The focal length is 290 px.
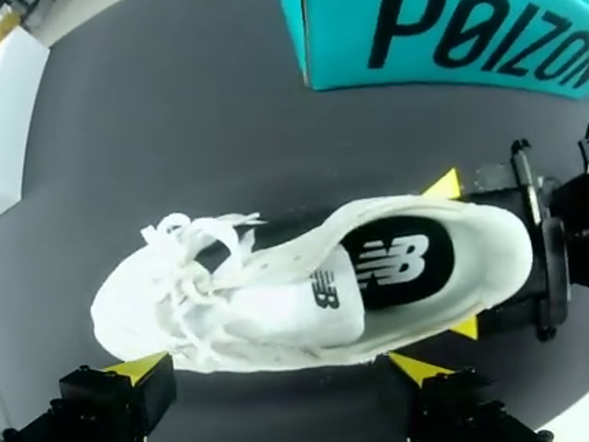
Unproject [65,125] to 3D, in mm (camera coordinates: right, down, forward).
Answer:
(-286, -131, 268)

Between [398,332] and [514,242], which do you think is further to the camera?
[398,332]

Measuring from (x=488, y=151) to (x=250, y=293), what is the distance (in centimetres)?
24.8

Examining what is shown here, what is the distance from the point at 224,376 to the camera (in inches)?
8.38

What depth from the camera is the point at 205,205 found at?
9.30 inches

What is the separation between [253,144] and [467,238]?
0.594 ft

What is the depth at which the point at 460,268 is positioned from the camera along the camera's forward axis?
0.166 metres

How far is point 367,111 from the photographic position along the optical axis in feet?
0.787

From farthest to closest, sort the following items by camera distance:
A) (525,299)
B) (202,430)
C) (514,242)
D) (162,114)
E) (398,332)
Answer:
(162,114)
(202,430)
(525,299)
(398,332)
(514,242)

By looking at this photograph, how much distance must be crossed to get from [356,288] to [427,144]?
167mm

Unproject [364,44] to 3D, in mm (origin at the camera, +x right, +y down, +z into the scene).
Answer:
(54, -135, 187)

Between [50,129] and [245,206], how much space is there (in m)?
0.309

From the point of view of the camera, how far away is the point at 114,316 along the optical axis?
0.167 metres

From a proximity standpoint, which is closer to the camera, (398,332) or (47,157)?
(398,332)

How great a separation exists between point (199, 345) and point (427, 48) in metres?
0.265

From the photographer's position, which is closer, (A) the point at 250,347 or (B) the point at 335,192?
(A) the point at 250,347

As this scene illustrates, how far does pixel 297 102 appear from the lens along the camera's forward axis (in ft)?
0.806

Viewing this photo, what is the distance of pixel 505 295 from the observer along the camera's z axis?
0.111 meters

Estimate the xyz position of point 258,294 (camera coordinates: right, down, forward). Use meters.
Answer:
(-0.017, 0.036, 0.139)

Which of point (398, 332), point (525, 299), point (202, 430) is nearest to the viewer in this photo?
point (398, 332)

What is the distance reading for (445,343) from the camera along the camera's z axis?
20.5 cm

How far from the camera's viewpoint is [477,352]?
20.1 cm

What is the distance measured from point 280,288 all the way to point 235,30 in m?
0.282
